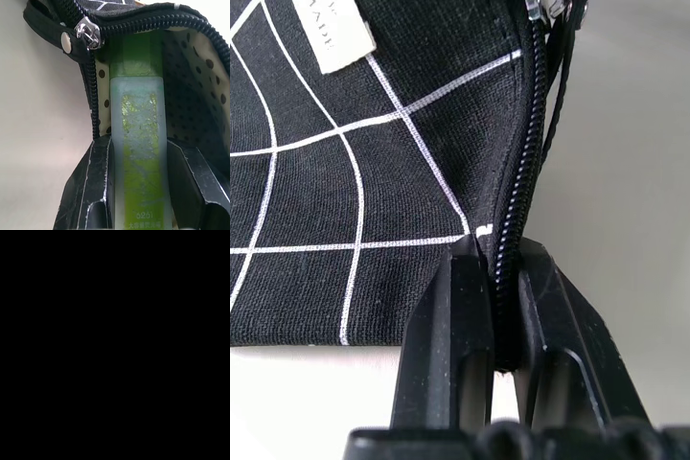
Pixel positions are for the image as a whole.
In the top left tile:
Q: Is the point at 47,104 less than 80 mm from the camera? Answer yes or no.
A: no
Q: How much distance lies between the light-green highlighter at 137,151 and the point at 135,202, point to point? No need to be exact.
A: I get 21 mm.
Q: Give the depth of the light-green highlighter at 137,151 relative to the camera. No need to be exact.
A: The light-green highlighter at 137,151 sits about 85 mm away.
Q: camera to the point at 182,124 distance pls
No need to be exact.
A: The camera is 99 mm from the point at 182,124.
